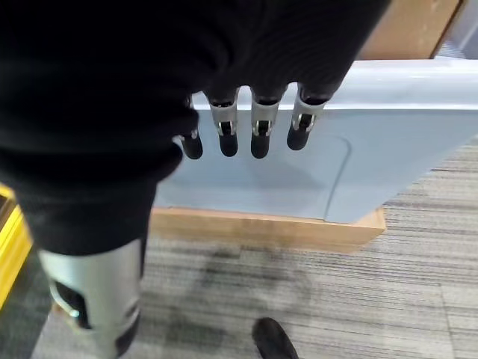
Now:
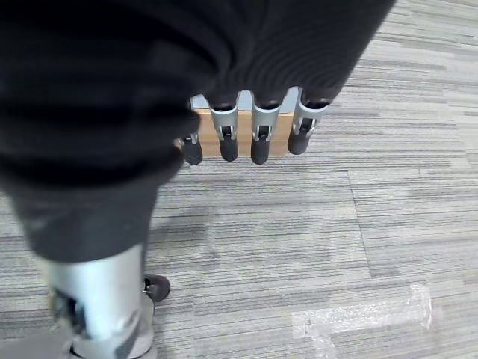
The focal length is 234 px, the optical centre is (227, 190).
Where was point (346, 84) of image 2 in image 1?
[434, 169]
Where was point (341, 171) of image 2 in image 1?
[431, 285]
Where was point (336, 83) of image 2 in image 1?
on the gripper
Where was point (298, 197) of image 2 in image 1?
[367, 313]
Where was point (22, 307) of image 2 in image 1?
out of view
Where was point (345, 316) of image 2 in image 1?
out of view
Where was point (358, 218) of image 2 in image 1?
[456, 357]
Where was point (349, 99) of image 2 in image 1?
[439, 186]
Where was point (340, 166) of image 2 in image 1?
[429, 277]
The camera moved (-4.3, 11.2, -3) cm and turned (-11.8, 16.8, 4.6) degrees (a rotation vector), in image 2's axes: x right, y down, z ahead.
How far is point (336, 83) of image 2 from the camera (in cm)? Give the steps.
Same point in image 1: it moves with the camera, so can't triangulate
Estimated depth ≈ 9.4 cm
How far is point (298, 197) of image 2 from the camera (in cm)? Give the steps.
Same point in image 1: (367, 313)
Lens distortion: small
Without the rotation = (367, 313) rotated by (11.8, -16.8, -4.6) degrees = (285, 240)
Shift in y = 240 − 197 = 43 px
Pixels from centre = 240 − 190 = 50 px
Depth = (focal length × move down − pixels from centre × move ahead) / shift = (234 × 11.2 − 50 × (-3)) / 43 = (2620.8 − (-150)) / 43 = 2770.8 / 43 = 64.4 cm
